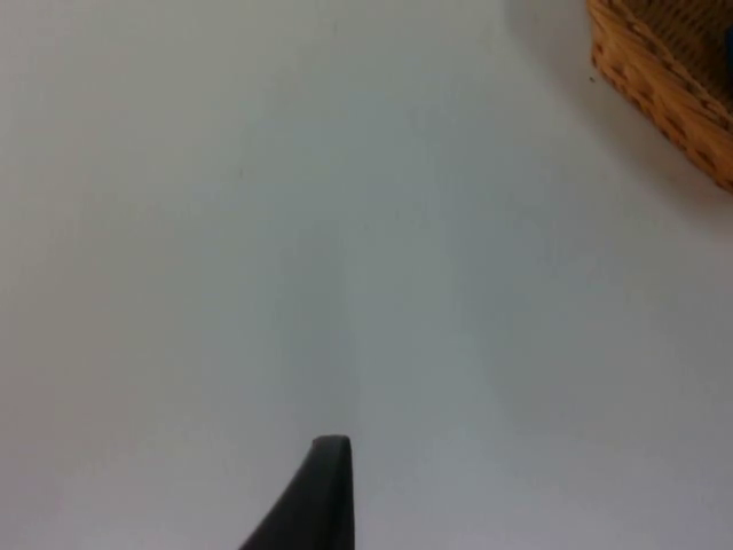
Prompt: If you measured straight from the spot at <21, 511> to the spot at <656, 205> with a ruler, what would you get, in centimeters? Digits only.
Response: 36.3

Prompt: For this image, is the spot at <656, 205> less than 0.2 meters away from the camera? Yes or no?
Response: no

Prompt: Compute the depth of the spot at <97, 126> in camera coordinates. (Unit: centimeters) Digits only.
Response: 38.5

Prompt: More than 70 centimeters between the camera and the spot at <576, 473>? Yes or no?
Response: no

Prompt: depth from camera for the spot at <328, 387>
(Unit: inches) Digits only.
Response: 13.9

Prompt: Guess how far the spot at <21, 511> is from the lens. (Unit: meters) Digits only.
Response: 0.325

